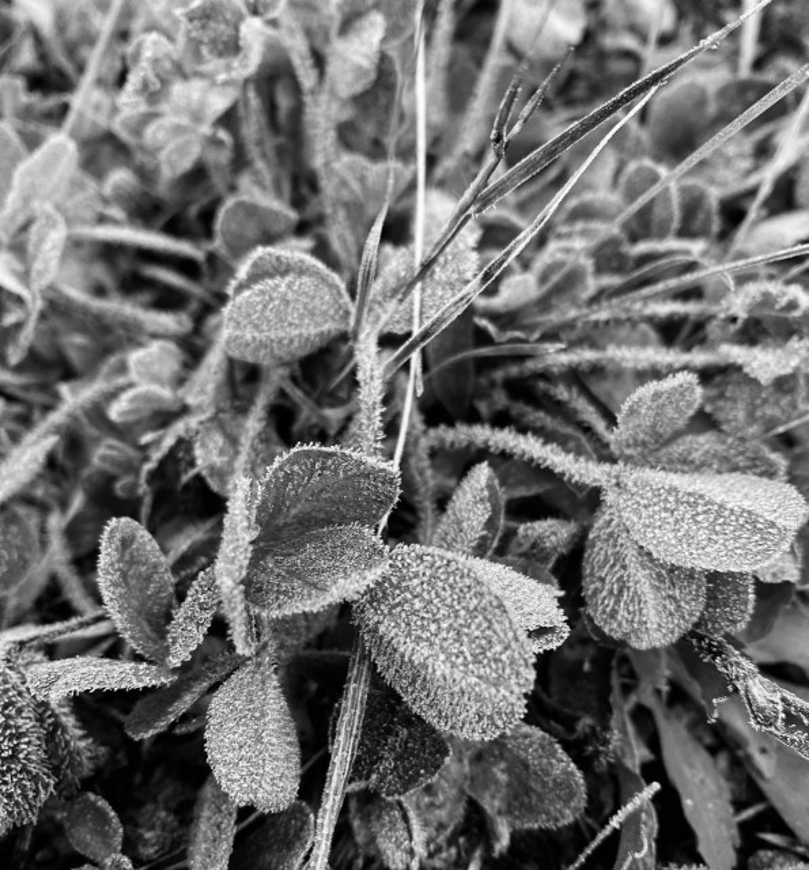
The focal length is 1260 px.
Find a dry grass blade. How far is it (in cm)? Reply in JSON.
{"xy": [505, 256], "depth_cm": 13.4}
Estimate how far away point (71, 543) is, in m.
0.161
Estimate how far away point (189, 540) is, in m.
0.149
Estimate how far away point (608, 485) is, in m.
0.143
